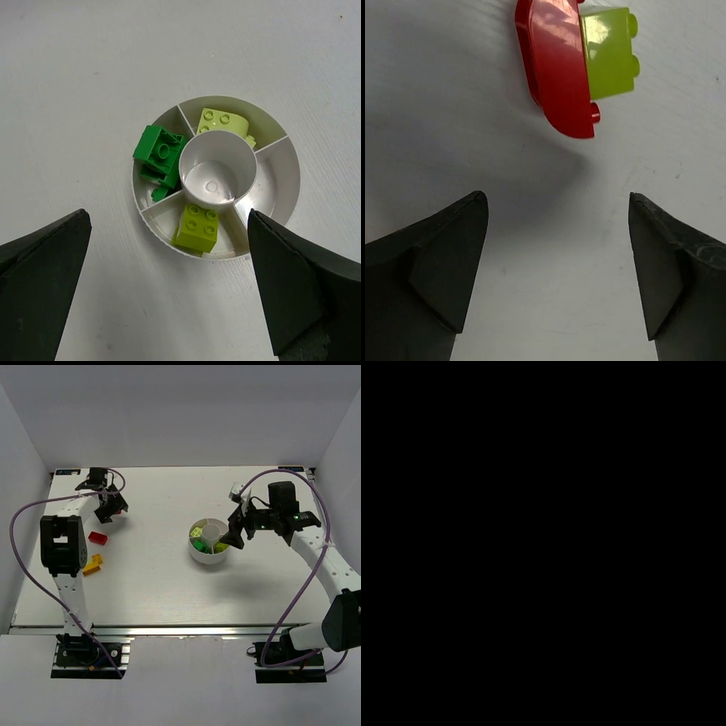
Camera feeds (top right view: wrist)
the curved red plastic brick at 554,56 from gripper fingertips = 6.4 cm
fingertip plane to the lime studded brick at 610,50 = 3.0 cm
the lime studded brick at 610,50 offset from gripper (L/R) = right: 2.1 cm
